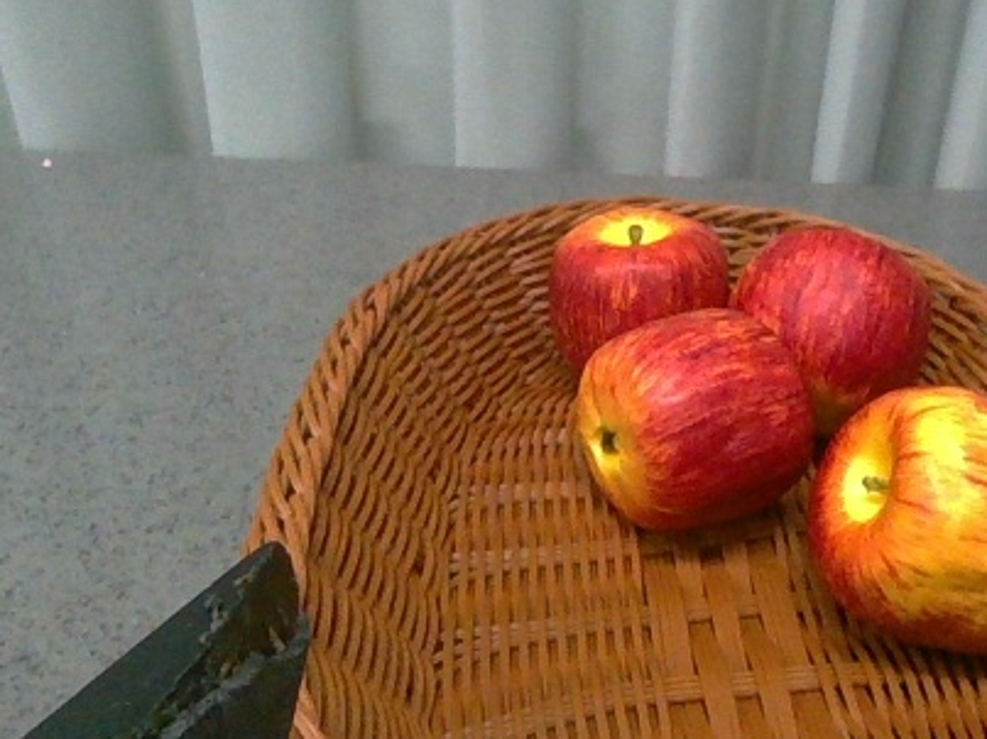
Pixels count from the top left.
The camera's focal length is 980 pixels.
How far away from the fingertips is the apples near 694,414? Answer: Around 175 mm
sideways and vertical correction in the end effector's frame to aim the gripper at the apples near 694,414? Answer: 16 mm right and 86 mm down
